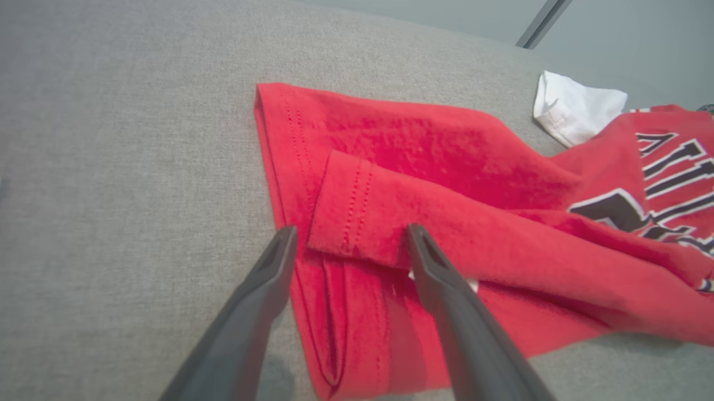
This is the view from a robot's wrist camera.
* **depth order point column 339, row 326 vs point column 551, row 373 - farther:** point column 551, row 373
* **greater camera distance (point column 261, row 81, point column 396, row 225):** point column 261, row 81
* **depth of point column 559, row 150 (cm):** 21
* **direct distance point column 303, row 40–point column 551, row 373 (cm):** 26
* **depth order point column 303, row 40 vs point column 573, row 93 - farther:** point column 573, row 93
